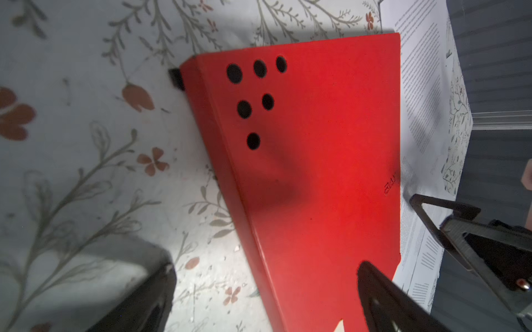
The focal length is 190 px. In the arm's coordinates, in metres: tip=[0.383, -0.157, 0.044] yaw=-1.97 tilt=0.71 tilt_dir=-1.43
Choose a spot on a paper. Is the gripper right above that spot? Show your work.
Paper: at (416, 18)
Spot straight below the gripper: (243, 253)
Gap right in the picture ≈ 0.252 m
Gap up in the picture ≈ 0.205 m
Picture right, in the arm's axes = (cos(yaw), sin(yaw)) = (cos(-1.97), sin(-1.97)) = (-0.389, -0.921)
Picture up, in the arm's axes = (-sin(yaw), cos(yaw)) = (0.921, -0.389)
Move = gap right × picture right + gap up × picture up = 0.252 × (-0.389, -0.921) + 0.205 × (0.921, -0.389) = (0.091, -0.312) m
Goal = tip + move = (0.383, -0.157) + (0.091, -0.312) = (0.474, -0.469) m
Distance to move = √(0.091² + (-0.312)²) = 0.325 m
Lined up (within 0.02 m)? 0.325 ≥ 0.02, so no
